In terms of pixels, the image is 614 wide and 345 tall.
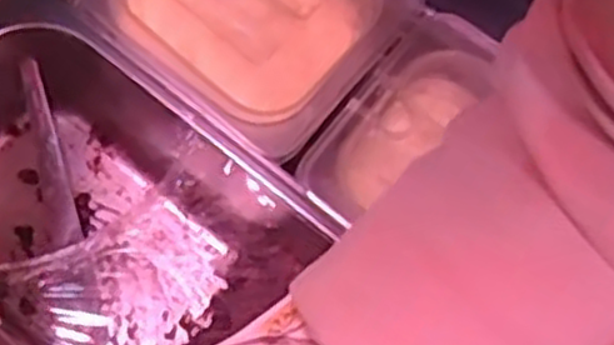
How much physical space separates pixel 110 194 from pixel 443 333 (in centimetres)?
32.6

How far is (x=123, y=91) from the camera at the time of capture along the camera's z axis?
23.42 inches

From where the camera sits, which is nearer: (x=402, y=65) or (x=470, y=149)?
(x=470, y=149)

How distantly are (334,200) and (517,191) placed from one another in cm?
18.8

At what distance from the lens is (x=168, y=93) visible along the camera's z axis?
1.713ft

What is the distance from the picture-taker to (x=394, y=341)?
33.0 cm

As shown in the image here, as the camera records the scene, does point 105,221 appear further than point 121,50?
Yes

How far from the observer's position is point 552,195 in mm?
324

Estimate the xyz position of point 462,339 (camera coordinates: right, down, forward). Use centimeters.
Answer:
(5.5, 6.0, 32.8)

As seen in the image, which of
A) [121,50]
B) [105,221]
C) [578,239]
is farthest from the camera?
[105,221]

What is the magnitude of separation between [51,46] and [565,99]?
37.8 cm

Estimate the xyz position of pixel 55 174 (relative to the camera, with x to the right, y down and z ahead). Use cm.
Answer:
(-17.0, 0.2, 57.8)

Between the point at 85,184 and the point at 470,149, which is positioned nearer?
the point at 470,149

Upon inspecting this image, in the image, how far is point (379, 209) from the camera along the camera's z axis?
374 millimetres

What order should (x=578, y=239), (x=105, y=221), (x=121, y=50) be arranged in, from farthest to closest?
(x=105, y=221), (x=121, y=50), (x=578, y=239)

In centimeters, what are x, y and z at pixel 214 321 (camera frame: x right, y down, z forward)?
(-6.1, 9.7, 57.1)

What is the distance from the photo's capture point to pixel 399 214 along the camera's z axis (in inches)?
14.09

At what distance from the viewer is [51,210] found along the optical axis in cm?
57.2

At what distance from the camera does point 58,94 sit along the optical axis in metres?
0.584

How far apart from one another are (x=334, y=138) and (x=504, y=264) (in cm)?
21.5

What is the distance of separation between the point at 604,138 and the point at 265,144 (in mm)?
239

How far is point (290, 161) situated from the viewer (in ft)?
1.714

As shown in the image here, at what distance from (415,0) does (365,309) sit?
28.8cm
